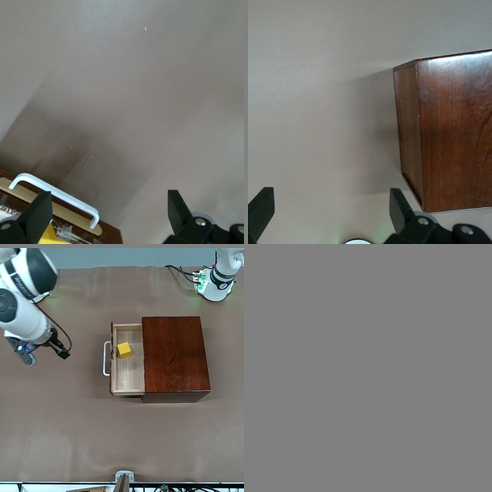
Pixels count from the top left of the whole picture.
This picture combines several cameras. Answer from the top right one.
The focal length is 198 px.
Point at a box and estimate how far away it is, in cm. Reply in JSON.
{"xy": [454, 132], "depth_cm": 40.9}
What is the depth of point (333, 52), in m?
0.585
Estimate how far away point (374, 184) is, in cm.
66.4
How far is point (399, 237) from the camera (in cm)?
8.5
